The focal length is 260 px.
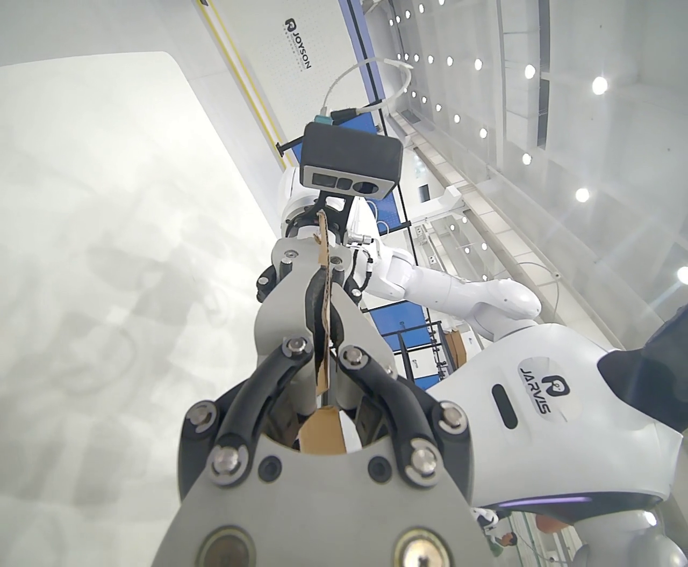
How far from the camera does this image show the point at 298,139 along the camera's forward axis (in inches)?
105.74

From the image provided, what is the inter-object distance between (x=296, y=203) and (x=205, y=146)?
373 millimetres

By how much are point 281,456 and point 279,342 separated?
4.2cm

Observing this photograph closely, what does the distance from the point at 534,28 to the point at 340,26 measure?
10.548ft

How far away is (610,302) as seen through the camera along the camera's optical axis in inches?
139.07

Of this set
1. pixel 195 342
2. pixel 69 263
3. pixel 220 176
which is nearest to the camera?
pixel 69 263

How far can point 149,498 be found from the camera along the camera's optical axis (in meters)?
0.24

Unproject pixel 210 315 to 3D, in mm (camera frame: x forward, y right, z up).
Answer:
(407, -188, -43)

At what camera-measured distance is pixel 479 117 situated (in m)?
4.88

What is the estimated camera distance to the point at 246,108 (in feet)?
7.82

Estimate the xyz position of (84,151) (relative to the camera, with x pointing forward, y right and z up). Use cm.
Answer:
(26.8, -27.5, 15.4)

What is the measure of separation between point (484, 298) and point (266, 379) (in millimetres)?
621

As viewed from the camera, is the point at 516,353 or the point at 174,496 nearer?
the point at 174,496

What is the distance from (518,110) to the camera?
4.00 m

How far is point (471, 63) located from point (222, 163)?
6.26 meters

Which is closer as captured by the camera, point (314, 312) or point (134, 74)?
point (314, 312)

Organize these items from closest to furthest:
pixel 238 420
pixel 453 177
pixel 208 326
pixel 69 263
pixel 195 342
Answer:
1. pixel 238 420
2. pixel 69 263
3. pixel 195 342
4. pixel 208 326
5. pixel 453 177

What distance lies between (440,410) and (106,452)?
11.86 inches

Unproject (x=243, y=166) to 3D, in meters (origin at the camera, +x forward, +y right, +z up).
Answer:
(1.998, -0.672, 0.956)

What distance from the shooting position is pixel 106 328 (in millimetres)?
252

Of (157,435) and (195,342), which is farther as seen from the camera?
(195,342)

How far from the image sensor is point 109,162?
0.977 feet

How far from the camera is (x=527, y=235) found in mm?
4830
